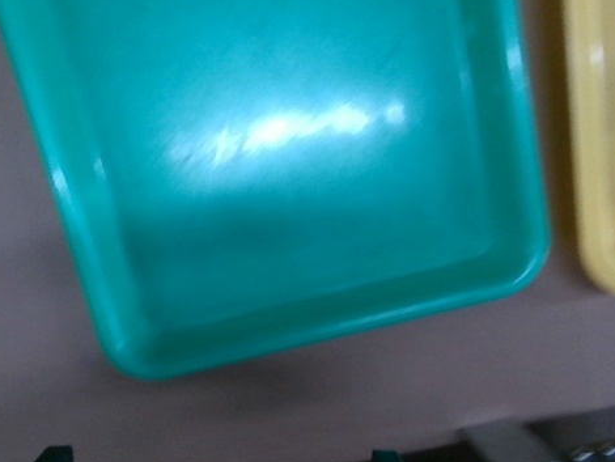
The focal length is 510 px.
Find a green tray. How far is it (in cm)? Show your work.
Position in the image: (291, 149)
Opposite edges: (48, 173), (530, 111)
Apparent size = sqrt((530 - 48)^2 + (173 - 111)^2) = 486 px
Physical size: about 25.3 cm
Distance from the camera = focal length * physical size / apparent size = 510 * 25.3 / 486 = 26.5 cm
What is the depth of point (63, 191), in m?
0.266
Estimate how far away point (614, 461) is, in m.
0.259
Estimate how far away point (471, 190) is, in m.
0.290
